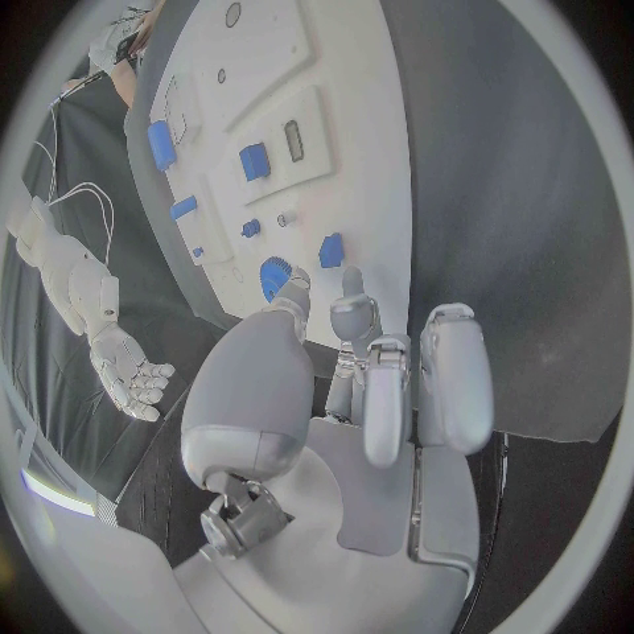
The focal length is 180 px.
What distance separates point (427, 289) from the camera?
0.14 metres

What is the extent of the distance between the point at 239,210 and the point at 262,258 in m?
0.06

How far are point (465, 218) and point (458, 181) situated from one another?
0.02m

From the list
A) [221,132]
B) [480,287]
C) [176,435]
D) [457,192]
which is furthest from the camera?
[176,435]

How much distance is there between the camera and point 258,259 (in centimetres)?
22.1

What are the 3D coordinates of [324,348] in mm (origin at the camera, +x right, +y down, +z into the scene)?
(6, 35, 264)

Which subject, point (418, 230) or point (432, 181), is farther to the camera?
point (418, 230)

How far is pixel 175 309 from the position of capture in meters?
0.89

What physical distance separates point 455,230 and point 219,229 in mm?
264

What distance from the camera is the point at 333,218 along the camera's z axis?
0.14 m

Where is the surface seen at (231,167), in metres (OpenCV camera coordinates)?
(-0.092, -0.127, 0.149)

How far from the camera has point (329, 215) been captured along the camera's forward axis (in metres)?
0.14

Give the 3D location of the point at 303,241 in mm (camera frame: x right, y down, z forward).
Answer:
(-16, -60, 168)

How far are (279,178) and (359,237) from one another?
78 mm

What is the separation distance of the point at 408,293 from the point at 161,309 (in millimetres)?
1192

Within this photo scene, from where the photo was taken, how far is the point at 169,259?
471mm

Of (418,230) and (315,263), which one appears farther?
(315,263)

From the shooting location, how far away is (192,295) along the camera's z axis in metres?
0.52

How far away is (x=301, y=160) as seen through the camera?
11.3cm

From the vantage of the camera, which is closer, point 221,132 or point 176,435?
point 221,132

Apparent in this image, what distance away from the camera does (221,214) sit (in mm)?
204

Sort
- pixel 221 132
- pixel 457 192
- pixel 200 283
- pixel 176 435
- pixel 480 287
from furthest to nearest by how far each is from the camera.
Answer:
pixel 176 435 → pixel 200 283 → pixel 221 132 → pixel 480 287 → pixel 457 192

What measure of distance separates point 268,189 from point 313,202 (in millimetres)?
44
